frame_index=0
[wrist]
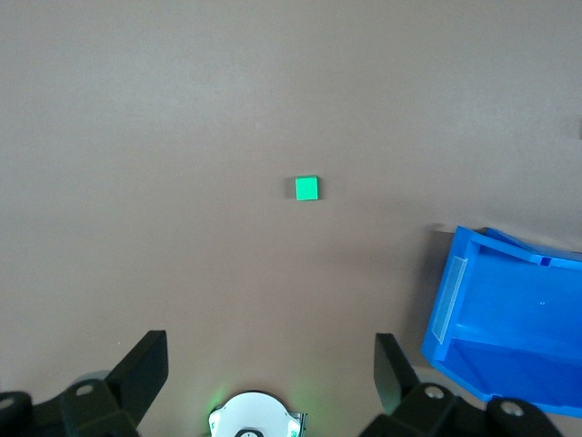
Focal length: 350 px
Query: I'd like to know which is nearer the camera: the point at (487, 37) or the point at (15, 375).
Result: That would be the point at (487, 37).
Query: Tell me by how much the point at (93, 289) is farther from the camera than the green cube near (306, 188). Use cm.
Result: The point at (93, 289) sits 9.1 centimetres further back.
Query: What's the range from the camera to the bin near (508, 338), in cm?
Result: It's roughly 65.2 centimetres from the lens.
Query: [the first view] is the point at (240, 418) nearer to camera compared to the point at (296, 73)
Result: No
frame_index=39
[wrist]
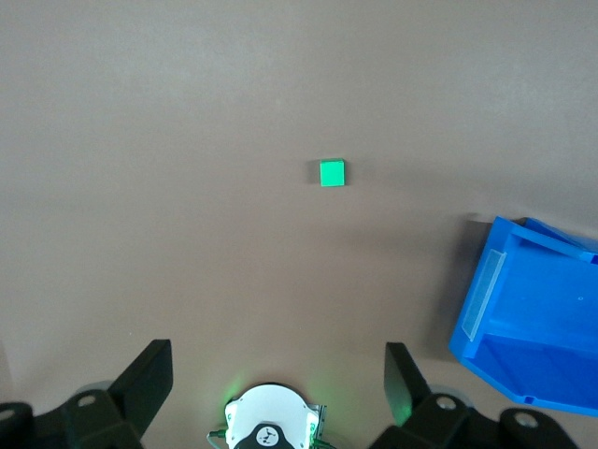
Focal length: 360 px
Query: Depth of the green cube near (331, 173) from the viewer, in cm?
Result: The green cube near (331, 173) sits about 53.2 centimetres away.
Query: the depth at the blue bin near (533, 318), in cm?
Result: Roughly 62.4 centimetres from the viewpoint.
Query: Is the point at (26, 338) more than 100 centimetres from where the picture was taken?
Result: No
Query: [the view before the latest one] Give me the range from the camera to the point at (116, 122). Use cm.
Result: It's about 59.1 centimetres away.
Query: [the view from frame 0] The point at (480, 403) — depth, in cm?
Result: Depth: 67.4 centimetres.
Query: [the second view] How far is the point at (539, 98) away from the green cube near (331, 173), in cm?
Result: I get 31.8 centimetres.
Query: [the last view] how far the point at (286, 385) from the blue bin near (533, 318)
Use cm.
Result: Close to 46.1 centimetres.
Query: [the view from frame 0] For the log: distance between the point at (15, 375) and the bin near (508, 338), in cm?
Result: Roughly 97.5 centimetres.
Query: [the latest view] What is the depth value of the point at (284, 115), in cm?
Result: Around 54.0 centimetres.
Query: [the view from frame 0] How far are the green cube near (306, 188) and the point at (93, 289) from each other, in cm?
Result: Roughly 45.0 centimetres in a straight line.
